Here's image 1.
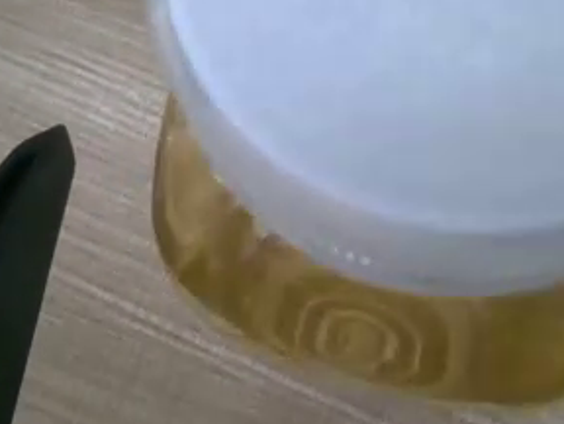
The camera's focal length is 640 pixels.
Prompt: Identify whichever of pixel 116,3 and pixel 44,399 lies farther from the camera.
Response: Pixel 116,3 is more distant.

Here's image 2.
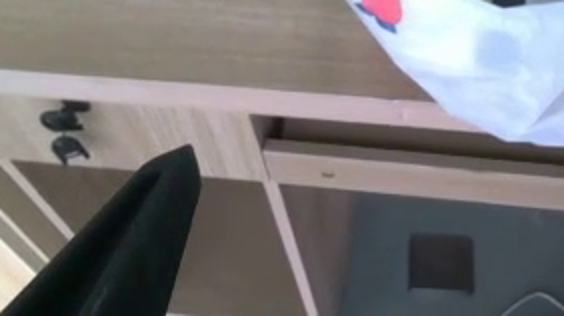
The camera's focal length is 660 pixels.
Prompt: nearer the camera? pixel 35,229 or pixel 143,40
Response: Pixel 143,40 sits closer.

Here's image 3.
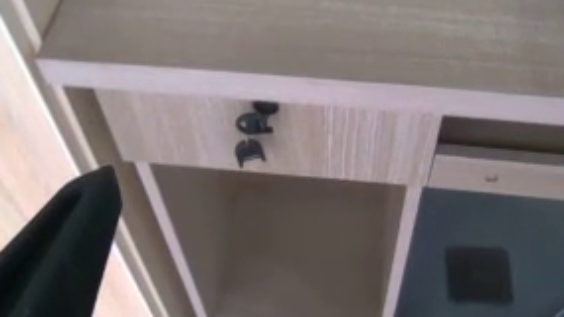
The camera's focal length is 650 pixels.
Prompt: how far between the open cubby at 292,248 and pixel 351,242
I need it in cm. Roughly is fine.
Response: Approximately 10 centimetres.

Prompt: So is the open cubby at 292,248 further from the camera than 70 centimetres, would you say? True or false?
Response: True.

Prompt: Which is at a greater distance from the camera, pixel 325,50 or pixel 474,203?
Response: I'd go with pixel 474,203.

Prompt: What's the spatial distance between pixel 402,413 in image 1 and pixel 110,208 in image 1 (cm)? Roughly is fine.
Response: Roughly 12 centimetres.

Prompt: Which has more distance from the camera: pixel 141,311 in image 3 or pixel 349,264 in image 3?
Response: pixel 349,264 in image 3

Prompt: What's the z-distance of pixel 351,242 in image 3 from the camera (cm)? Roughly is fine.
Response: Approximately 106 centimetres.

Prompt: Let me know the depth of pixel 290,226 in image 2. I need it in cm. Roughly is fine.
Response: 71 centimetres from the camera.

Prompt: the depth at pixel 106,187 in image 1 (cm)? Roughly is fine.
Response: It's about 23 centimetres away.

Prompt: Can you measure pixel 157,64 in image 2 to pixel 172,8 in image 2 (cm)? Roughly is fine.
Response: Looks like 6 centimetres.

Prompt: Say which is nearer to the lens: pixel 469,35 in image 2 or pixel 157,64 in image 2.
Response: pixel 469,35 in image 2

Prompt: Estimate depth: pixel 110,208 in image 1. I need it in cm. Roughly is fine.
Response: Roughly 23 centimetres from the viewpoint.

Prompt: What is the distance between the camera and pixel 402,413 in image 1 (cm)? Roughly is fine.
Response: 20 centimetres from the camera.

